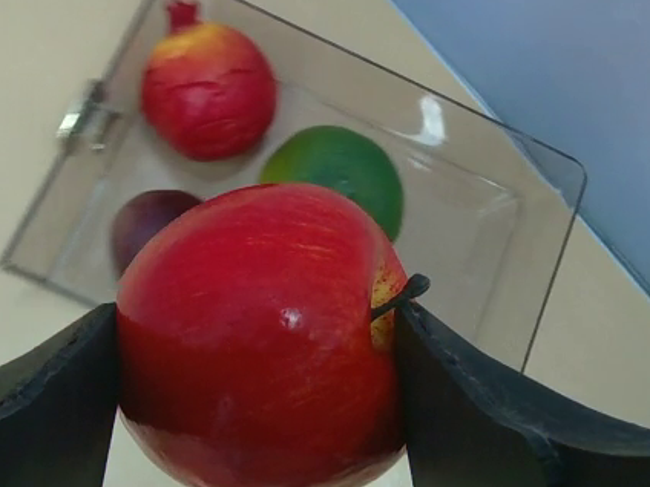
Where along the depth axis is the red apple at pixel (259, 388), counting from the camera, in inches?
4.6 in
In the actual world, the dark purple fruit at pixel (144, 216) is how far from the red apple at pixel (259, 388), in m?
0.165 m
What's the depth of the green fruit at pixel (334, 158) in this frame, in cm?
27.9 cm
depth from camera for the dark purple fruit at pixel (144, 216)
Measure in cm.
26.7 cm
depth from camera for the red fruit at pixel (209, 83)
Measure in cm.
27.0 cm
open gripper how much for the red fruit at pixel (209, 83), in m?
0.062 m
